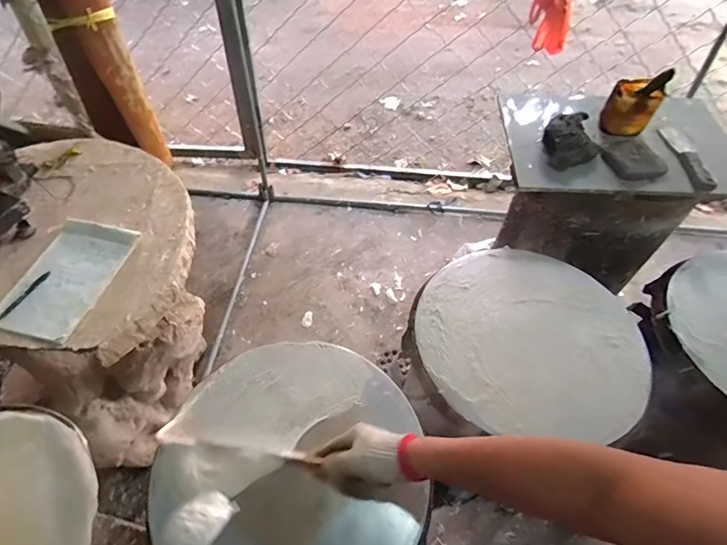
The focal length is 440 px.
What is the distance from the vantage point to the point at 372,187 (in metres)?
2.27

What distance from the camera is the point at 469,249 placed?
183.7 cm

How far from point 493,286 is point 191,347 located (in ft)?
2.99

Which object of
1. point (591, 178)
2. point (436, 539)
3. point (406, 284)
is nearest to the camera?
point (591, 178)

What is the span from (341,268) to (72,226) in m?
1.09

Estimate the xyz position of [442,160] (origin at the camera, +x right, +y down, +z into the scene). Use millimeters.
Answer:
(467, -665, 2613)

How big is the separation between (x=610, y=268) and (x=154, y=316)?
105.6 centimetres

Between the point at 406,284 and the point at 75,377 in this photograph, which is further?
the point at 406,284

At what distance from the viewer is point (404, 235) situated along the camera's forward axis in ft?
6.70

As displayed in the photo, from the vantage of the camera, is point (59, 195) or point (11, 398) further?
point (11, 398)

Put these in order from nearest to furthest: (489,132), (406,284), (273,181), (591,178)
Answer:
(591,178)
(406,284)
(273,181)
(489,132)

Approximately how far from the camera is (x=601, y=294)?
2.779 ft

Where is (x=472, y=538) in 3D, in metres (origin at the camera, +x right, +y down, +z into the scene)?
(0.338, 0.831, 1.364)

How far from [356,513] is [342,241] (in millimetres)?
1504

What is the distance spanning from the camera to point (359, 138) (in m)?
2.55

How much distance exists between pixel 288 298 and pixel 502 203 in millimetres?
1209

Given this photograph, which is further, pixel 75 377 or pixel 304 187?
pixel 304 187

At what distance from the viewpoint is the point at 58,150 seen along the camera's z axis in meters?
1.25

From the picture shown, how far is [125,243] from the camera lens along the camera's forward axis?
0.99 metres

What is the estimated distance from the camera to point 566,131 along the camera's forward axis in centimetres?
95.6

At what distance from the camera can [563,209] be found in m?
1.03

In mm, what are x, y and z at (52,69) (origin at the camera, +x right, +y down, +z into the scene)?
(-1565, -1018, 2142)

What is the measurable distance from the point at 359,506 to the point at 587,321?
52.1 centimetres
